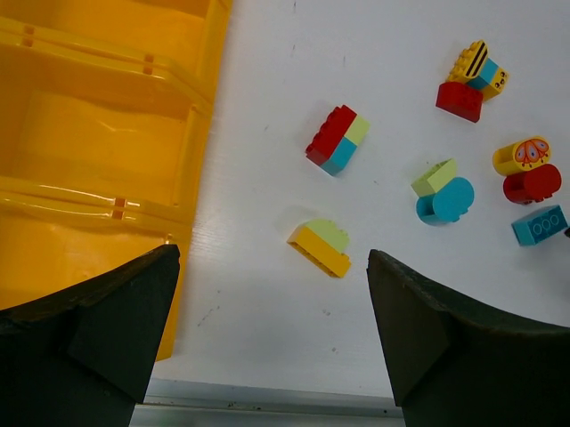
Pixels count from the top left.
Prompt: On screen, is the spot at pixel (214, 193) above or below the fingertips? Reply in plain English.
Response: In the photo, the spot at pixel (214, 193) is above the fingertips.

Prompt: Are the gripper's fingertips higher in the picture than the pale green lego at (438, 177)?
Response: No.

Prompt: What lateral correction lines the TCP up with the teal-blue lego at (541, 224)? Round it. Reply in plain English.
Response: Measured sideways from the fingers, the position of the teal-blue lego at (541, 224) is 0.33 metres to the right.

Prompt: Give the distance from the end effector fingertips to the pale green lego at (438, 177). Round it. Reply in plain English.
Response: Straight-line range from the fingertips to the pale green lego at (438, 177): 0.32 metres.

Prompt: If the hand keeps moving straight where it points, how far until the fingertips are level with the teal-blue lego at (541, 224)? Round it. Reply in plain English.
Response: Measured along the approach axis, the fingertips are short of the teal-blue lego at (541, 224) by 0.19 metres.

